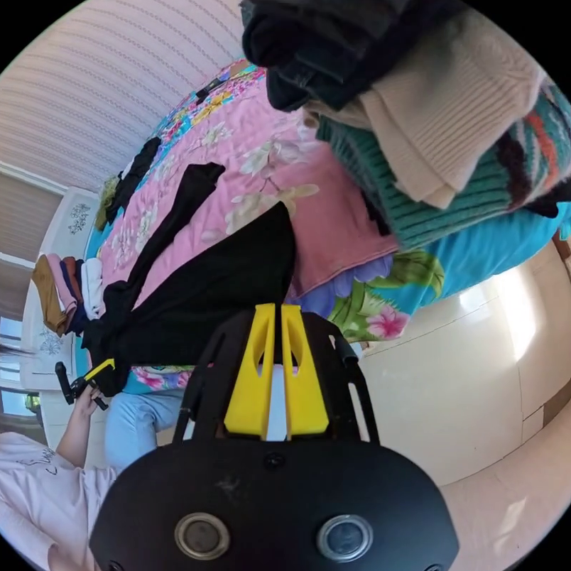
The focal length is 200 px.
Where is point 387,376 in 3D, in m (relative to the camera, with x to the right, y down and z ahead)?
(0.401, 0.343, 0.665)

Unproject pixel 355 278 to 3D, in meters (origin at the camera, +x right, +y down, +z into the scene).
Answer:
(0.084, -0.009, 0.232)

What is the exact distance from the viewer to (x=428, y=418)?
21.43 inches

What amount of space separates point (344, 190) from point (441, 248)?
0.140 meters

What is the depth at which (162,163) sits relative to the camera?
2.125 feet

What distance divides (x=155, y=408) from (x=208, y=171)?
33.26 inches

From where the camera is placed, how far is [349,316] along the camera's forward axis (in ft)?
0.858

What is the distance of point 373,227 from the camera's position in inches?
8.55

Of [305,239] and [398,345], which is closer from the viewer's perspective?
[305,239]

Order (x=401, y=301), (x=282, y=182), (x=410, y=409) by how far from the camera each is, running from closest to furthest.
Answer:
(x=401, y=301)
(x=282, y=182)
(x=410, y=409)

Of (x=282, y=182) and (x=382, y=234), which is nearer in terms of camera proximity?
(x=382, y=234)

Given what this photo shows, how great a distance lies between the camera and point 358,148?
129mm

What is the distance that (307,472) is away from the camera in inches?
1.46

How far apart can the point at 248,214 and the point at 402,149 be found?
10.60 inches

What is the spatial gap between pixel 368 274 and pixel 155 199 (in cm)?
73.2

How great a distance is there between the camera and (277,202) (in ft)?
0.976

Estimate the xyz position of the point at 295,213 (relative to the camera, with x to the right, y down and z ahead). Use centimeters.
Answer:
(1.5, -10.1, 27.3)

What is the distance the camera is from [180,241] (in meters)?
0.407

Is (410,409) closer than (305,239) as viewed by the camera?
No

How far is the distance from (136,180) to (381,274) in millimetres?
1305

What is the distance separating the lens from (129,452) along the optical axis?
34.4cm

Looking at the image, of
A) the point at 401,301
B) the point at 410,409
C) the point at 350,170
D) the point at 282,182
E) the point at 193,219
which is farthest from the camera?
the point at 410,409

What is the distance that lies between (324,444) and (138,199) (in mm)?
1030
